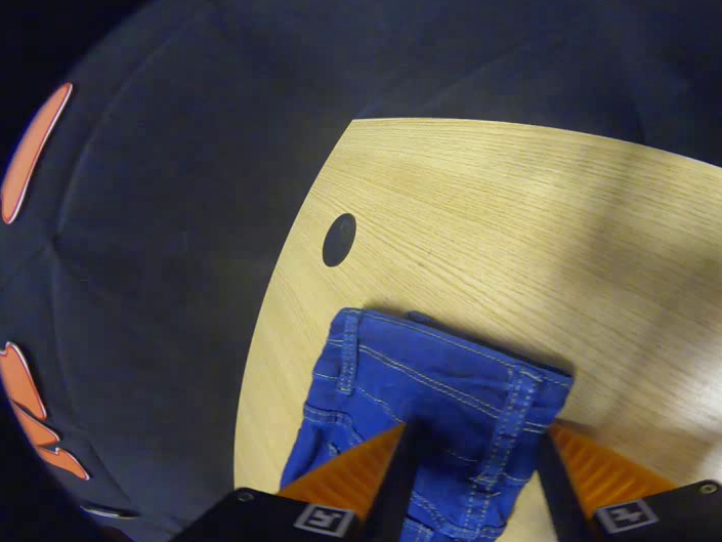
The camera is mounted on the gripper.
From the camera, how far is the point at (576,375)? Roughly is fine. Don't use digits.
eleven centimetres
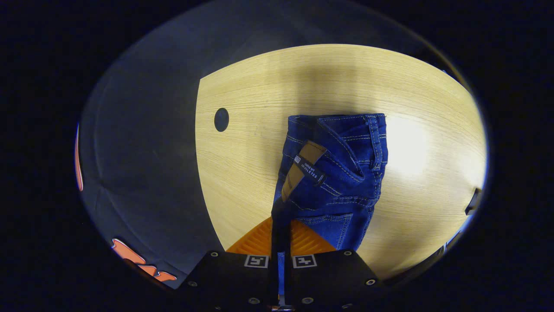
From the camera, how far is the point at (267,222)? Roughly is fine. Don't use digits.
twelve centimetres
